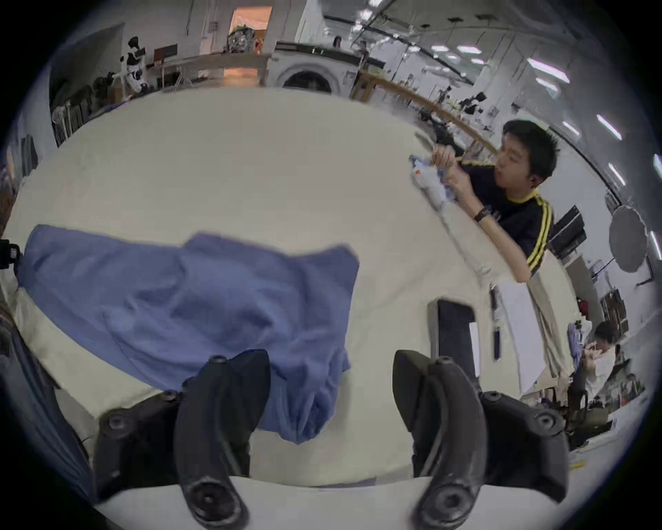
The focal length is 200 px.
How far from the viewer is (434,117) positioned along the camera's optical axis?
4.280 meters

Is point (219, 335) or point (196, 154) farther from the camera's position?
point (196, 154)

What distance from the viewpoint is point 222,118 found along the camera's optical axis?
0.365 m

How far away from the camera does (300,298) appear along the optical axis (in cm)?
18.5

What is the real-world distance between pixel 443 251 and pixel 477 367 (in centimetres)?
19.2

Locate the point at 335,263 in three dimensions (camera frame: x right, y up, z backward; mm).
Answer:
(5, 1, -213)

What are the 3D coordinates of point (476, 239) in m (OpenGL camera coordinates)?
(0.318, 0.055, -0.351)

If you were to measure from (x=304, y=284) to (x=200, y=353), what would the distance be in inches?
4.69

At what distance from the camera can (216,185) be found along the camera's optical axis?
244 millimetres

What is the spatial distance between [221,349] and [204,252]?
0.333 feet

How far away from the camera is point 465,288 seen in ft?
0.867

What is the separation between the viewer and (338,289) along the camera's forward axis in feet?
0.644

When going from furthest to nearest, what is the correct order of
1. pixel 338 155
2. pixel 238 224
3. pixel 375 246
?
1. pixel 338 155
2. pixel 375 246
3. pixel 238 224

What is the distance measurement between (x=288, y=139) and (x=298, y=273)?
0.324m

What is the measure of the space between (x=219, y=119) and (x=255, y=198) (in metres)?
0.355

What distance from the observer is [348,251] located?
0.226 m

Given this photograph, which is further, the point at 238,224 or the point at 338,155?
the point at 338,155

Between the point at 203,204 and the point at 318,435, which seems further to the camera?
the point at 203,204

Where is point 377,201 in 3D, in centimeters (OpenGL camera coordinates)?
(7.9, 10.8, -31.5)

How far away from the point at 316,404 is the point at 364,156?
0.457 meters

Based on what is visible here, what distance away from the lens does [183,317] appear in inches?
5.76

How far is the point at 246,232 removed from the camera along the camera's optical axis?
218 mm

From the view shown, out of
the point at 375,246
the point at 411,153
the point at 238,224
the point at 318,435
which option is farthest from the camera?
the point at 411,153
